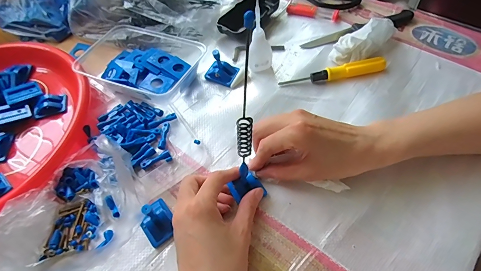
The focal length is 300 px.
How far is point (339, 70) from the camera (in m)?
0.390
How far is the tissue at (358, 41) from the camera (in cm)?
41.0
